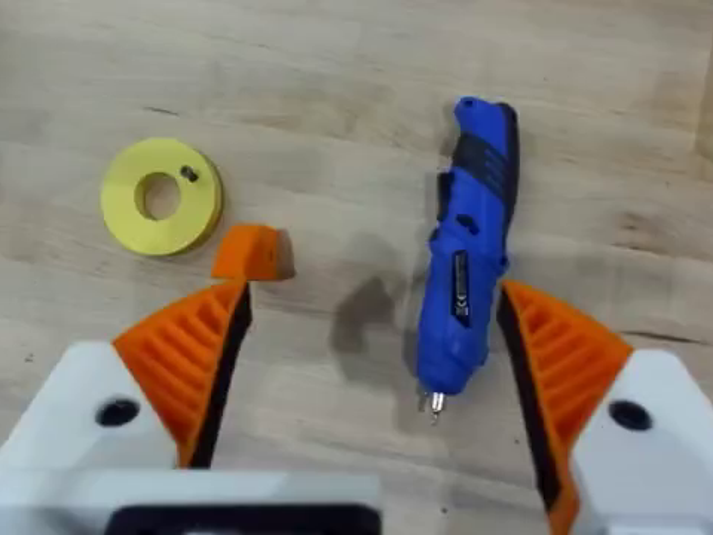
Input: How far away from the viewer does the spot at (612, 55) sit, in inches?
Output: about 15.6 inches
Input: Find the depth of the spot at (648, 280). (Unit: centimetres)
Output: about 38.5 centimetres
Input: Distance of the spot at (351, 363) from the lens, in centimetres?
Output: about 40.3 centimetres
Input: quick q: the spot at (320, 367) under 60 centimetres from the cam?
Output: yes
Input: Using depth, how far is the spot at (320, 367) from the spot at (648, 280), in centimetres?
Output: about 24.5 centimetres
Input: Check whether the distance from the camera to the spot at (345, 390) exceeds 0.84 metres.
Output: no
